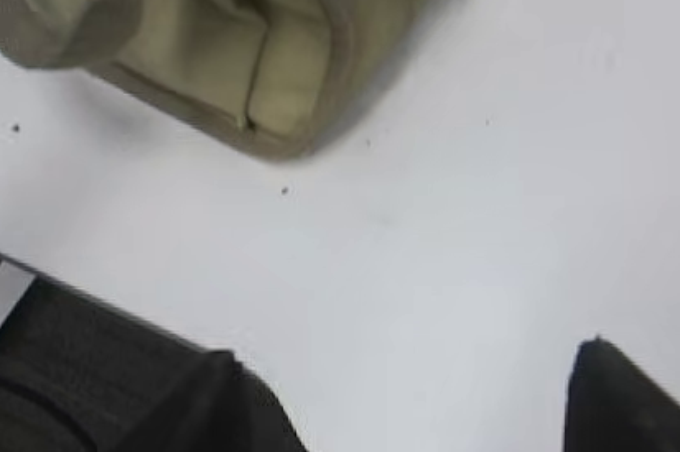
[request] Sideways and up-down adjustment to point the claw at the bag at (200, 12)? A rough figure will do.
[reply] 3 inches to the left and 1 inch up, roughly.
[request] The bag at (200, 12): still ahead of the fingertips after they advance 6 inches in the direction they face? Yes or no?
[reply] Yes.
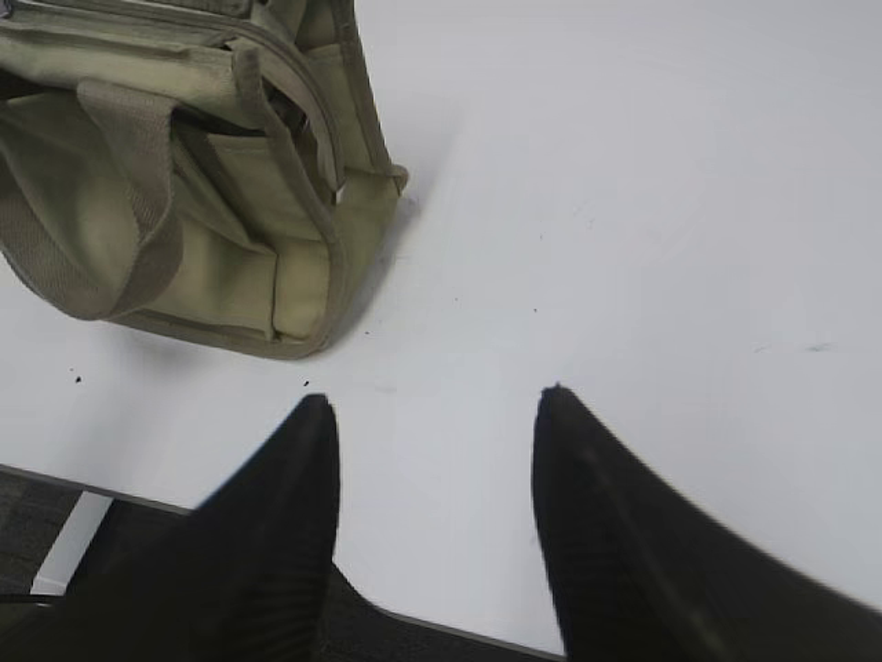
[request] The bag at (195, 179): still ahead of the fingertips after they advance 10 inches in the direction they face? Yes or no?
[reply] No.
